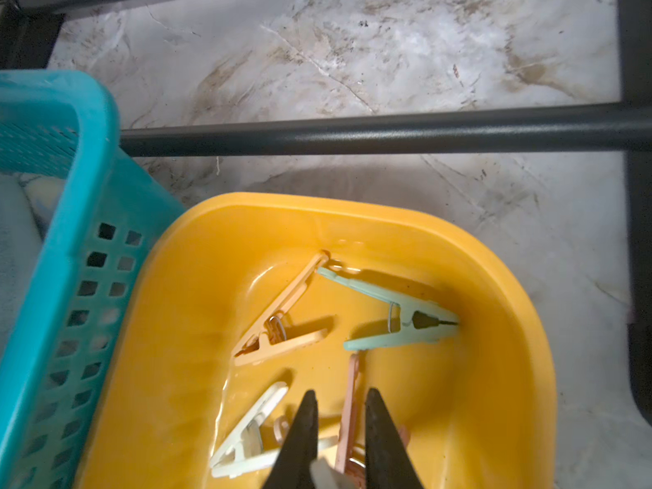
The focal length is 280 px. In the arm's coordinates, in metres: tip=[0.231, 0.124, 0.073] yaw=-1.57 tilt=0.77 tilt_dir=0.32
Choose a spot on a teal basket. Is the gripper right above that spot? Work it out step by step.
Teal basket: pixel (32, 121)
Spot straight below the gripper: (374, 378)
Offset right in the image ≈ -0.138 m
Offset up in the image ≈ 0.107 m
Image right, in the arm's axes = (cos(yaw), sin(yaw)) = (cos(-1.57), sin(-1.57)) = (0.001, -1.000)
Image up, in the arm's axes = (-sin(yaw), cos(yaw)) = (1.000, 0.001)
Move = offset right × image right + offset up × image up = -0.138 × (0.001, -1.000) + 0.107 × (1.000, 0.001) = (0.107, 0.138) m
Target = tip + move = (0.231, 0.124) + (0.107, 0.138) = (0.338, 0.262) m
Length of the move = √(0.107² + 0.138²) = 0.175 m
Lined up (within 0.02 m)? 0.175 ≥ 0.02, so no
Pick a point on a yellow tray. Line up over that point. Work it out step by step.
Yellow tray: pixel (468, 390)
Spot straight below the gripper: (374, 378)
Offset right in the image ≈ 0.045 m
Offset up in the image ≈ -0.001 m
Image right, in the arm's axes = (cos(yaw), sin(yaw)) = (cos(-1.57), sin(-1.57)) = (0.001, -1.000)
Image up, in the arm's axes = (-sin(yaw), cos(yaw)) = (1.000, 0.001)
Move = offset right × image right + offset up × image up = 0.045 × (0.001, -1.000) + (-0.001) × (1.000, 0.001) = (-0.001, -0.045) m
Target = tip + move = (0.231, 0.124) + (-0.001, -0.045) = (0.230, 0.079) m
Length of the move = √((-0.001)² + (-0.045)²) = 0.045 m
Lined up already (within 0.02 m)? 0.045 ≥ 0.02, so no
